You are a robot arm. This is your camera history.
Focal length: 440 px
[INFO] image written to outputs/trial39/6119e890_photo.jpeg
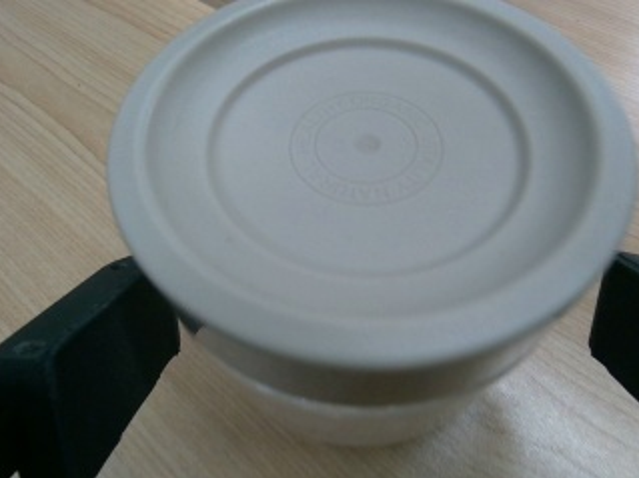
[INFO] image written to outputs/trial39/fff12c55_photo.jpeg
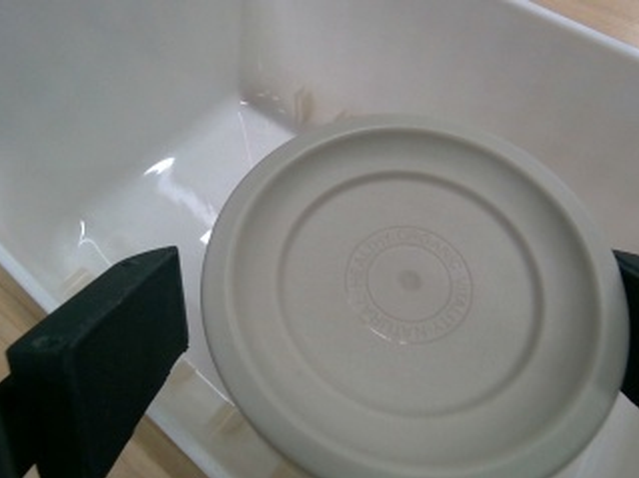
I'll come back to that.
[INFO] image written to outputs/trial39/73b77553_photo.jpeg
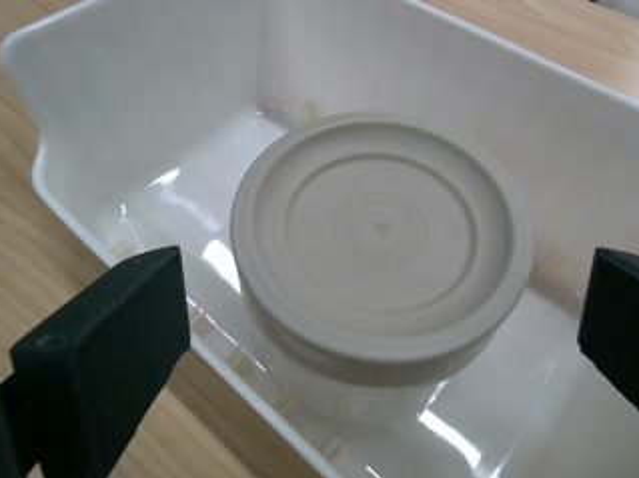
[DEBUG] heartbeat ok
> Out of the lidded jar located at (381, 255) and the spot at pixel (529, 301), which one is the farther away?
the spot at pixel (529, 301)
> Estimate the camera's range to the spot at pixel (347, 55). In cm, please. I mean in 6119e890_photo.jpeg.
approx. 9.8 cm
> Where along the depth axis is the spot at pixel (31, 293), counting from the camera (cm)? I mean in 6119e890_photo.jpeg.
approx. 15.4 cm
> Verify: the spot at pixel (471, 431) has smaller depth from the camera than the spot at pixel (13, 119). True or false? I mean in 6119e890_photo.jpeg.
true
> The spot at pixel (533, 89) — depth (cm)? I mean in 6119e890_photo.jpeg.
approx. 8.7 cm
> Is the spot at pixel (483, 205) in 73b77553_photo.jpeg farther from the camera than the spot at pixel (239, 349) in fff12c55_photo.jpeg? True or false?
true
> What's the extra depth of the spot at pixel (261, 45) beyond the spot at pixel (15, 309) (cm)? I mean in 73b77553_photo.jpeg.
approx. 3.6 cm
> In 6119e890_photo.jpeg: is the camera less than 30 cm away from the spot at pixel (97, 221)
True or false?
true
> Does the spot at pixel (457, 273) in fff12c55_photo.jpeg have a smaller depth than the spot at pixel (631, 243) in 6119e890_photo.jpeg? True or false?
true
